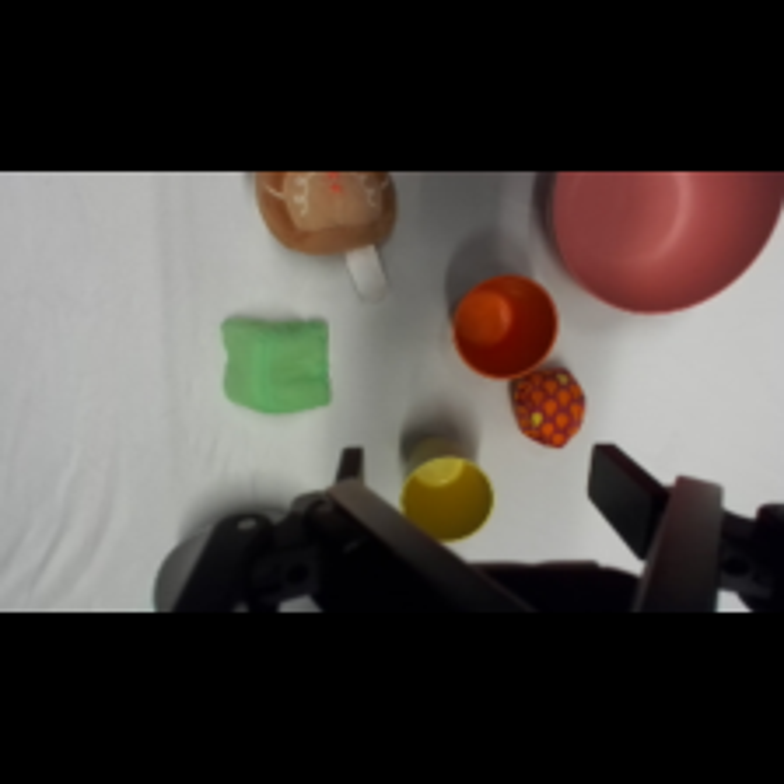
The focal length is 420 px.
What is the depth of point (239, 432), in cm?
41.9
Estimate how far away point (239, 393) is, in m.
0.38
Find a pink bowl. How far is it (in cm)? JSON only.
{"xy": [656, 236], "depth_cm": 37.5}
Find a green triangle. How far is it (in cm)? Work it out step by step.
Pixel: (278, 362)
Endpoints: (225, 364), (327, 364)
Size in pixels = 327 - 225 = 102 px
True size ≈ 9.0 cm
Depth = focal length × true size / size in pixels = 420 × 9.0 / 102 = 37.1 cm
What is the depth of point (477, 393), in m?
0.41
